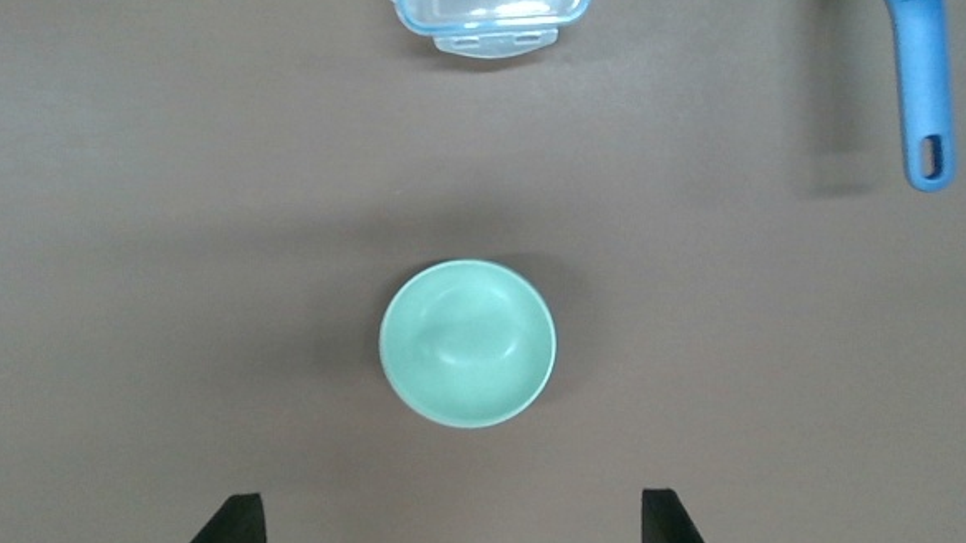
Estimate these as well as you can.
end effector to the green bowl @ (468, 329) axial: 14.2 in.
